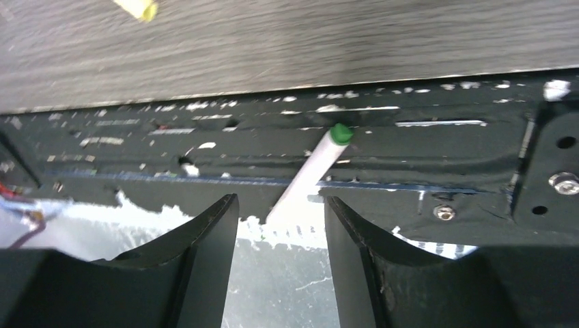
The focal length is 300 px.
**In the approach direction, what's the distance between the fingertips and the small green cap at (341, 133)? Tell me briefly.**
About 35 mm along the axis.

**Do we move right or left to line up with the small green cap at (341, 133)? Tell me briefly.**
Right, as far as I can tell.

